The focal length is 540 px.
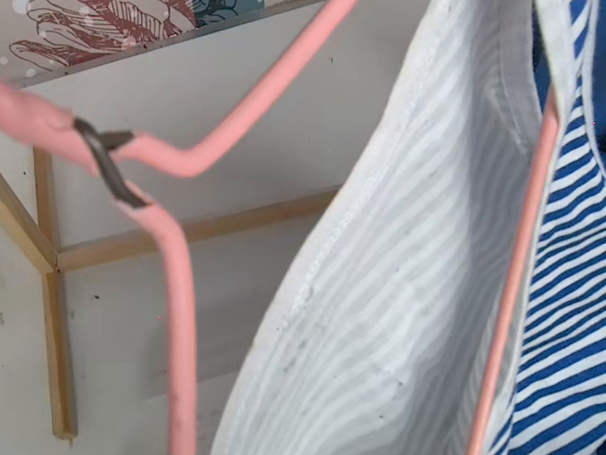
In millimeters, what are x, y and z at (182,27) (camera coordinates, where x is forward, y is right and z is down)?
(641, -148, -230)

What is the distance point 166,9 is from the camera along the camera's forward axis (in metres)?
0.614

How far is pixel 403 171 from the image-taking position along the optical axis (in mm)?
164

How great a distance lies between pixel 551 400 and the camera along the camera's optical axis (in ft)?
0.951

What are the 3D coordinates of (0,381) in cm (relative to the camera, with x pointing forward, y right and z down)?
(41.3, -24.8, 12.0)

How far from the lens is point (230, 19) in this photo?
2.169 feet

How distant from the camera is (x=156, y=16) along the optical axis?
0.614 meters

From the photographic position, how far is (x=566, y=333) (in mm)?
282

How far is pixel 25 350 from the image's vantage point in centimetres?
42.7

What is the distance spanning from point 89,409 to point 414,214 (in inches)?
13.48

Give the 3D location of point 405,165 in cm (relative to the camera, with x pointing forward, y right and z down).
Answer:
(16.3, 2.6, -1.7)

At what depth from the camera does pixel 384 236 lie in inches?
6.66

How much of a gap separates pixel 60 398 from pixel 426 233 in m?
0.331

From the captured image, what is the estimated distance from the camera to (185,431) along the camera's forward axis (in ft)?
0.270
